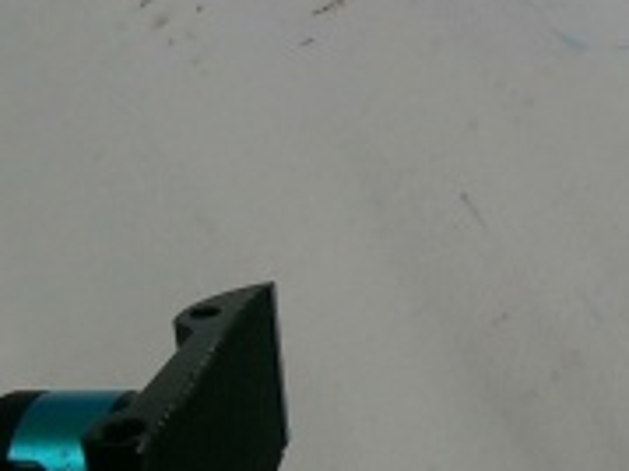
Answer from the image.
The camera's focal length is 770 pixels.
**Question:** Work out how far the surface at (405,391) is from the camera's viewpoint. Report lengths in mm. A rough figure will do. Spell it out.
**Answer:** two hundred fifty-four millimetres

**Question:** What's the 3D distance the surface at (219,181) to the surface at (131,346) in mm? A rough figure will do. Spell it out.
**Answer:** sixty-six millimetres

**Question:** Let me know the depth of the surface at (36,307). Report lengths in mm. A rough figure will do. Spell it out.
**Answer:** two hundred ninety-one millimetres

